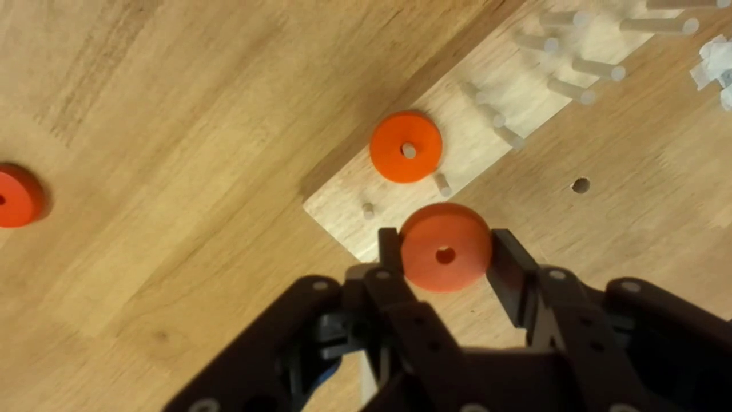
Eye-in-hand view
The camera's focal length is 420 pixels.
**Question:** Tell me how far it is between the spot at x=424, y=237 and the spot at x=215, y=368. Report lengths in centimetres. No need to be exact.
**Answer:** approx 9cm

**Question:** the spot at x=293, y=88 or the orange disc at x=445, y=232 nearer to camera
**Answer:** The closer one is the orange disc at x=445, y=232.

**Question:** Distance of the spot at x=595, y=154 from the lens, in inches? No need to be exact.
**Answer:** Looks like 9in.

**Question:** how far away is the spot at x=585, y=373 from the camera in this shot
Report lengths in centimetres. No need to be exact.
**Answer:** Approximately 8cm.

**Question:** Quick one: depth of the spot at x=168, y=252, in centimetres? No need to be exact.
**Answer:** Depth: 26cm.

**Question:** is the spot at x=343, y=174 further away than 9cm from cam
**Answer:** Yes

